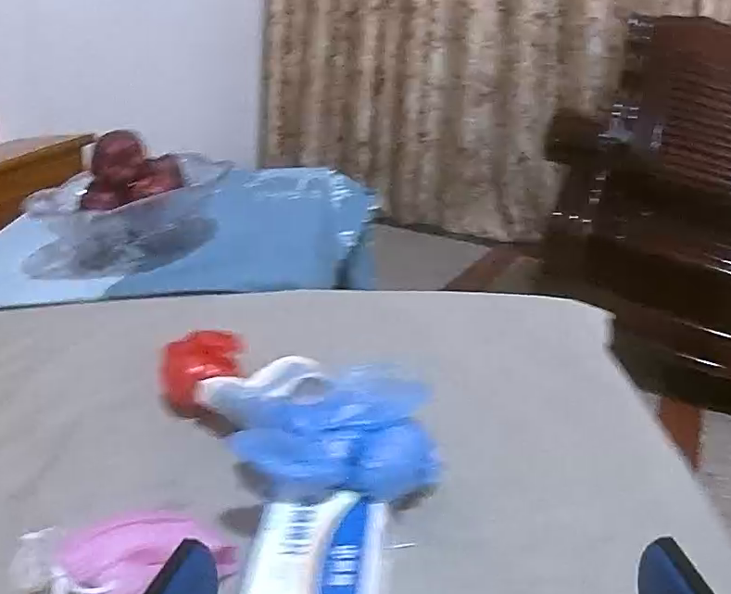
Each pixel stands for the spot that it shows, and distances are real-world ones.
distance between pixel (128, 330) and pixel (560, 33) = 193 centimeters
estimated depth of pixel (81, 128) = 171 centimeters
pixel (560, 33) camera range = 186 centimeters
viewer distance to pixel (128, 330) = 49 centimeters
